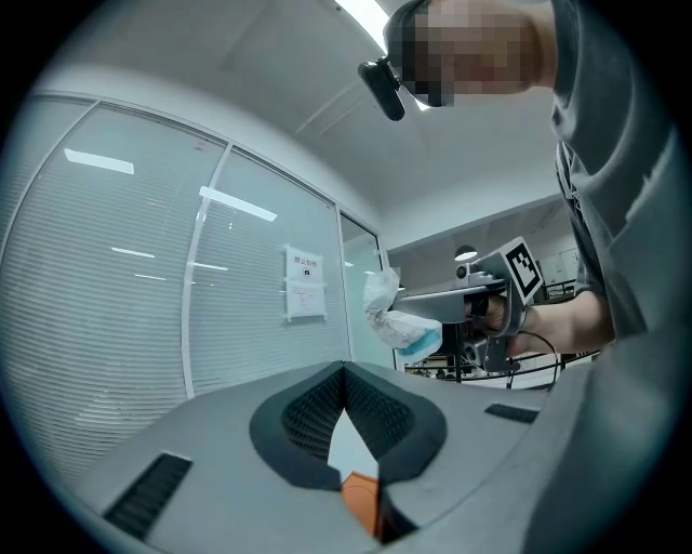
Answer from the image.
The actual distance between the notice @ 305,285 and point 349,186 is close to 158 cm.
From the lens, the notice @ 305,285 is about 109 cm away.
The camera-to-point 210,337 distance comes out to 58 cm.
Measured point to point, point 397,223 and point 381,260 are 70 cm apart.
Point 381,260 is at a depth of 226 cm.
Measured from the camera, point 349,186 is 201 cm away.
